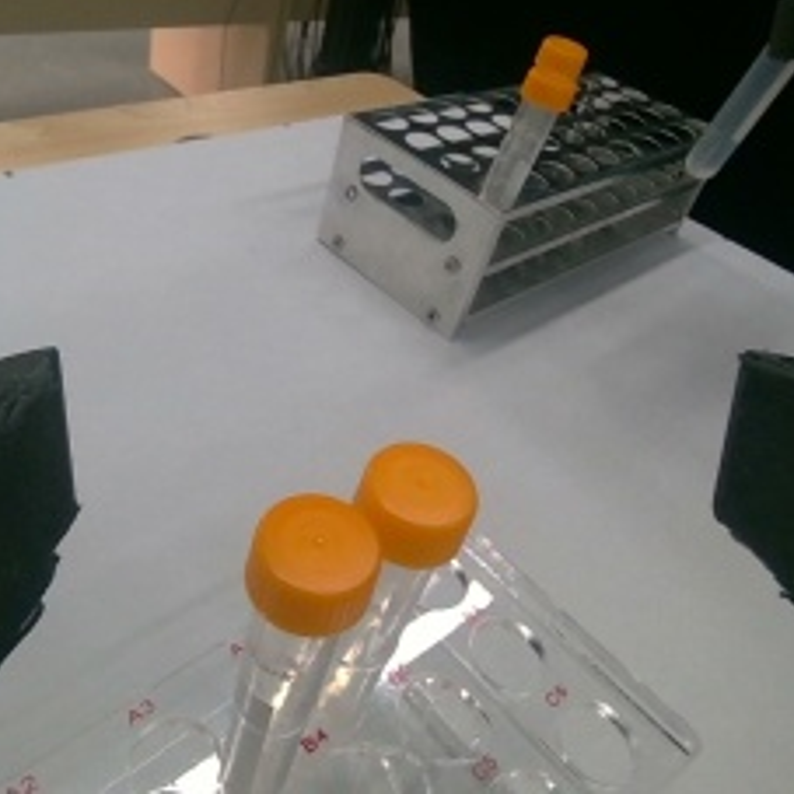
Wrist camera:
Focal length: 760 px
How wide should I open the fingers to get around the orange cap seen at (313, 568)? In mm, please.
19 millimetres.
